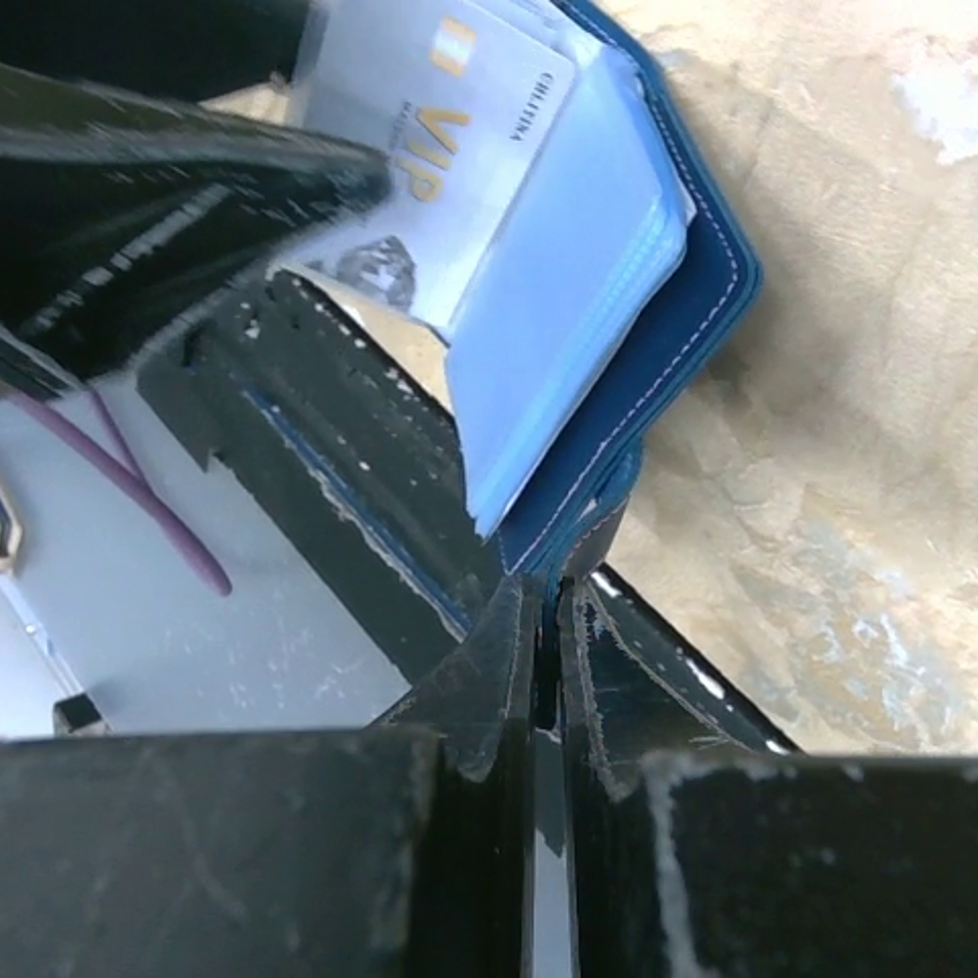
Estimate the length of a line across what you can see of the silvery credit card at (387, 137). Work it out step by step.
Real span ≈ 5.3 cm
Opposite edges: (308, 100), (513, 196)
Span in pixels = √((513 - 308)² + (196 - 100)²) = 226 px
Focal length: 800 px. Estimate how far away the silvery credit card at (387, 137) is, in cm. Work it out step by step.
Distance = focal length · real span / span in pixels = 800 · 5.3 / 226 = 18.8 cm
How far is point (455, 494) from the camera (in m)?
0.264
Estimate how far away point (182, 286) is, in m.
0.167
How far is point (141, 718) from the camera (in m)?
0.567
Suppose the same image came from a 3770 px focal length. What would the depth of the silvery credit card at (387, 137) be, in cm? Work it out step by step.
Distance = focal length · real span / span in pixels = 3770 · 5.3 / 226 = 88.4 cm
